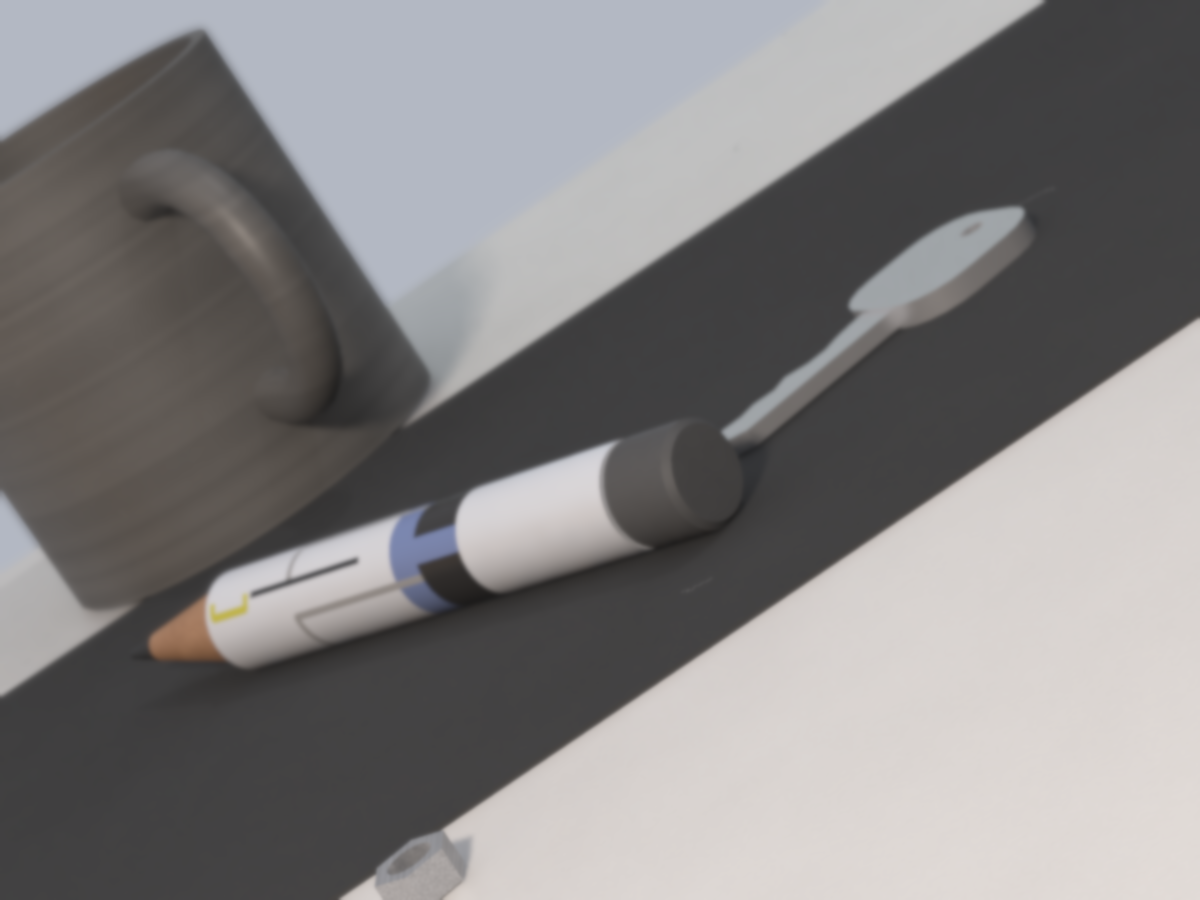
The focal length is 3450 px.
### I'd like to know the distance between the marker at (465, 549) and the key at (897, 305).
7.4 cm

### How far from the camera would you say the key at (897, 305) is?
51.0 cm

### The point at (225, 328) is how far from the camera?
62.0 cm

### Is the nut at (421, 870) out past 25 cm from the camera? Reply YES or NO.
YES

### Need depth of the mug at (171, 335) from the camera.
61.6 cm

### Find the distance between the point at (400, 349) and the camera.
65.1 cm

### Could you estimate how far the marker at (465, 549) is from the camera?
49.8 cm

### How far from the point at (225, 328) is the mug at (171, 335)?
1.0 cm

